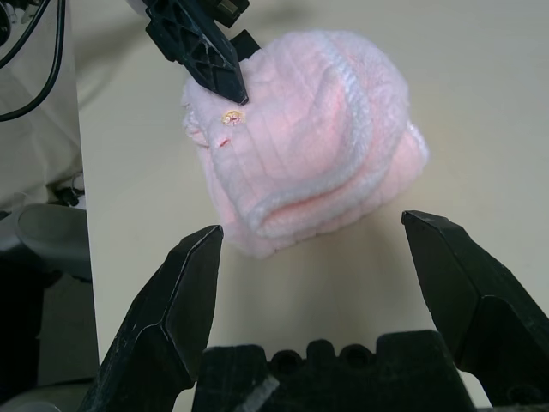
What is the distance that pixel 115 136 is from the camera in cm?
26.1

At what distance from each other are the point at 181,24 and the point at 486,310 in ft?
0.727

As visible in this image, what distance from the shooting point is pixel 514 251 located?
7.43 inches

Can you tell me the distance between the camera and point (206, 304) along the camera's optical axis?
0.344 feet

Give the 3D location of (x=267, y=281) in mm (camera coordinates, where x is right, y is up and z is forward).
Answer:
(-2, -42, 187)

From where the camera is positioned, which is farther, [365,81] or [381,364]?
[365,81]

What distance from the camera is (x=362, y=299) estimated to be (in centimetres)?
17.8

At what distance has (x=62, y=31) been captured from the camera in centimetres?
33.9

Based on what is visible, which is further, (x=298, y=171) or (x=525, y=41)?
(x=525, y=41)

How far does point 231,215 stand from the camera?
0.210 m

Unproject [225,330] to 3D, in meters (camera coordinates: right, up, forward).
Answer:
(-0.023, -0.064, 0.173)

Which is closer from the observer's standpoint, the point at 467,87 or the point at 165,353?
the point at 165,353

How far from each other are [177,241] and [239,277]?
4.6 cm

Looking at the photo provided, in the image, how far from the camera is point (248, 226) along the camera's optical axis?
0.649 feet

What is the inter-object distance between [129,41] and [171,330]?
1.140 feet

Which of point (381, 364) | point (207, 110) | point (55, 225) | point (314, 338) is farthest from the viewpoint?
point (55, 225)

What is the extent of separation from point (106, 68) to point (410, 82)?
0.275 metres

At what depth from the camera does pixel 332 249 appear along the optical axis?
0.196 metres

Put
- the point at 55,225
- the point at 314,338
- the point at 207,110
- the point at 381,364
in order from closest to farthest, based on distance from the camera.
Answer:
the point at 381,364 → the point at 314,338 → the point at 207,110 → the point at 55,225

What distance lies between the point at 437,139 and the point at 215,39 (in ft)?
0.544

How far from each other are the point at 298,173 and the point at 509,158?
0.494 feet

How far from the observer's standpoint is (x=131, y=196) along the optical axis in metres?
0.227

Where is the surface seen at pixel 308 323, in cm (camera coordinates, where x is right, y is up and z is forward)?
(2.0, -6.0, 17.3)
